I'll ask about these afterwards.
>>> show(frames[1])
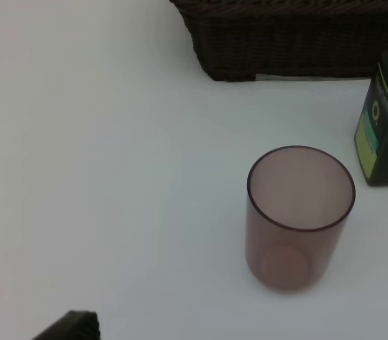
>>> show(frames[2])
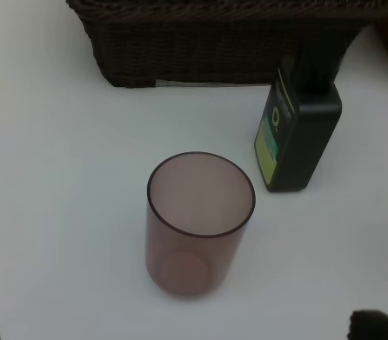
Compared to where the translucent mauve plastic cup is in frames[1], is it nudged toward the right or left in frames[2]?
left

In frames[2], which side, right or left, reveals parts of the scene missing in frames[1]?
right

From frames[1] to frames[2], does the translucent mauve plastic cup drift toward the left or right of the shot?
left

